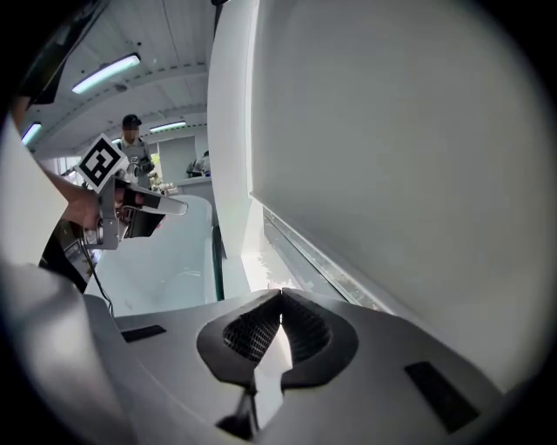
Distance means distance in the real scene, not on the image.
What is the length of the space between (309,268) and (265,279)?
0.611 ft

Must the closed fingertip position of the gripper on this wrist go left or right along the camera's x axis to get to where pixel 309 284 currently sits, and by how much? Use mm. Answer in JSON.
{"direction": "right", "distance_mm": 121}

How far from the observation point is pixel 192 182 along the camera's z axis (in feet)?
4.466

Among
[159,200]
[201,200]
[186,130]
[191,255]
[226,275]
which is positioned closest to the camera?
[159,200]

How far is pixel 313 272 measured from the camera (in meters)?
0.482

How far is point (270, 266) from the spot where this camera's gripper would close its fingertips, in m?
0.514

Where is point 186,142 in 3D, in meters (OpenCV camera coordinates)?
(-3.990, -3.543, 4.597)

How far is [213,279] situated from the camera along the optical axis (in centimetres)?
38.7

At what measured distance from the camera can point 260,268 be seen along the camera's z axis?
0.583 metres

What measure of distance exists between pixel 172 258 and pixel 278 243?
23.95 inches

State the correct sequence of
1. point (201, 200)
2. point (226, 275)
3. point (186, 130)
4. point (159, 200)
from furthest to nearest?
point (186, 130) > point (201, 200) > point (226, 275) > point (159, 200)

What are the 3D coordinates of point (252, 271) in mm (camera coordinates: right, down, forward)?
(-109, 224, 567)

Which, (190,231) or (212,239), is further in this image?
(190,231)

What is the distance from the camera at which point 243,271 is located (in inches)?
22.39

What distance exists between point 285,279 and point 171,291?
0.551 m

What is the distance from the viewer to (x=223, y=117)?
409 mm

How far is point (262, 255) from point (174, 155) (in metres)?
6.718

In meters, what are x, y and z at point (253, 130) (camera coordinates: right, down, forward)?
(-0.086, -0.338, 0.425)

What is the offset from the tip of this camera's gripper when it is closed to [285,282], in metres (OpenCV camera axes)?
(0.040, 0.192, 0.400)

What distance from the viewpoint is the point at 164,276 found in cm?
54.0

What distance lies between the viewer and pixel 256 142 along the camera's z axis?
16.47 inches

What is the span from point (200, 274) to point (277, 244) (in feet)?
1.413

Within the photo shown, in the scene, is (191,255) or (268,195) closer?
(268,195)

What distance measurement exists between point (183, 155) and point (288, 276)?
676.8cm

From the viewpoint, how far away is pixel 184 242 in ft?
2.277

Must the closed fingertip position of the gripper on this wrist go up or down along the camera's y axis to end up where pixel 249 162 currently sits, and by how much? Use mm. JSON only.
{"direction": "up", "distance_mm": 304}
